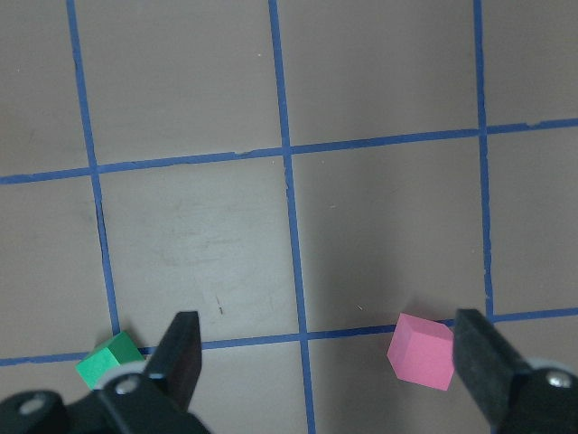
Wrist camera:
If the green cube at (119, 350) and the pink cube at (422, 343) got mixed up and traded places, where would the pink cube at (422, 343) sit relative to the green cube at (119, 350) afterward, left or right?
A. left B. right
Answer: A.
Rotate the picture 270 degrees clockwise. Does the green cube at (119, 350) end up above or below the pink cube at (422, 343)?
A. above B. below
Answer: B.
